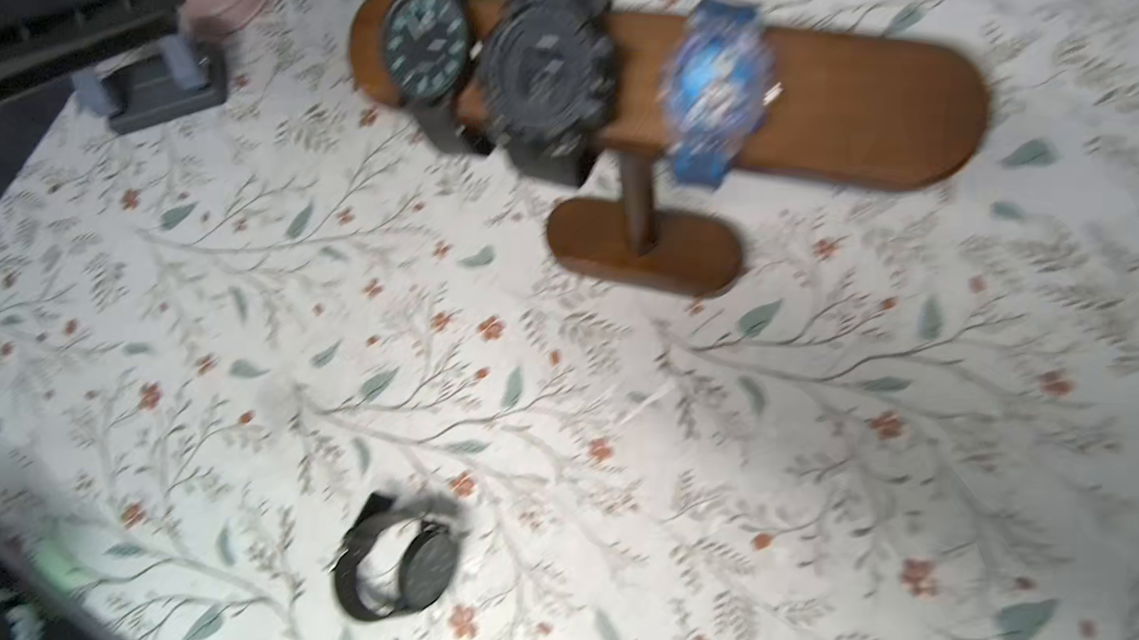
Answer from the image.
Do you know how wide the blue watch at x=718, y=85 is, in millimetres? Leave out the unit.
38
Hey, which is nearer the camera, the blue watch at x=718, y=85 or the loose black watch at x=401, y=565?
blue watch
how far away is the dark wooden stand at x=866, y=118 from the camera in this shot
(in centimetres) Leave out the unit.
18.6
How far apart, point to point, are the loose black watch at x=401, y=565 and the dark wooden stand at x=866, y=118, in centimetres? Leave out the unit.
28.4
